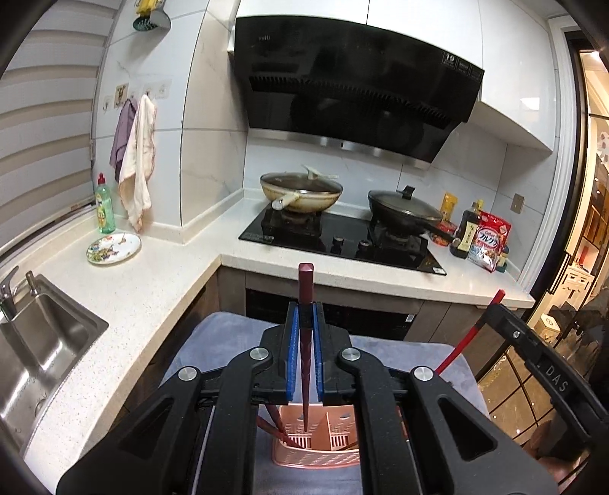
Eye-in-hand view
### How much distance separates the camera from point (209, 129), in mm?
Estimated at 680 millimetres.

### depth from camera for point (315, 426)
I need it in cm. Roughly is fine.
Maybe 26 centimetres.

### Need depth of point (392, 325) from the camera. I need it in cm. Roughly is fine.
Approximately 76 centimetres.

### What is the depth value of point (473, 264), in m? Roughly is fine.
0.89 metres, roughly.

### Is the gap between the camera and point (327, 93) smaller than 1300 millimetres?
yep

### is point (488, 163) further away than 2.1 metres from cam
nope

